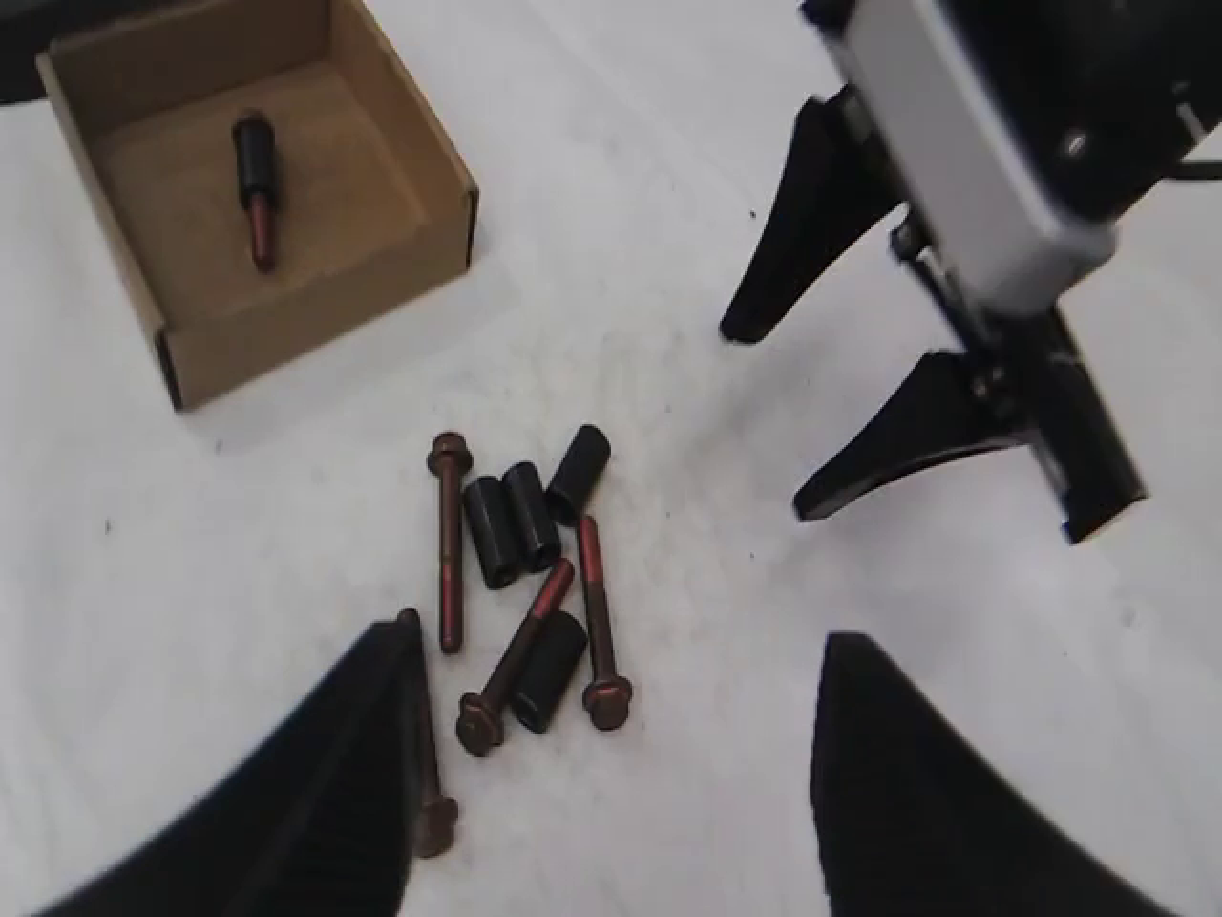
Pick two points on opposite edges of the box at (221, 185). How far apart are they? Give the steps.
Physical size ≈ 12.5 cm
Endpoints: (105, 233), (427, 101)
Size in pixels = √((427 - 105)² + (233 - 101)²) = 348 px
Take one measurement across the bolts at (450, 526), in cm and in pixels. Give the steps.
Physical size ≈ 8.0 cm
Endpoints: (450, 432), (450, 654)
Size in pixels = 654 - 432 = 222 px
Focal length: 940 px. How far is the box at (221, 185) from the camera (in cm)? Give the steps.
Distance = focal length × physical size / size in pixels = 940 × 12.5 / 348 = 33.8 cm
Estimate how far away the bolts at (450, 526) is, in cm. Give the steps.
Distance = focal length × physical size / size in pixels = 940 × 8.0 / 222 = 33.9 cm
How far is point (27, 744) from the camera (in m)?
0.28
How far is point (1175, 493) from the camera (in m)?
0.38
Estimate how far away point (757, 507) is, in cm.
35.8
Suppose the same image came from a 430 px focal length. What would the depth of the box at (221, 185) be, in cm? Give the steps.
Distance = focal length × physical size / size in pixels = 430 × 12.5 / 348 = 15.4 cm
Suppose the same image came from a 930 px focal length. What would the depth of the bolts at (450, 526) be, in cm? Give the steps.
Distance = focal length × physical size / size in pixels = 930 × 8.0 / 222 = 33.5 cm
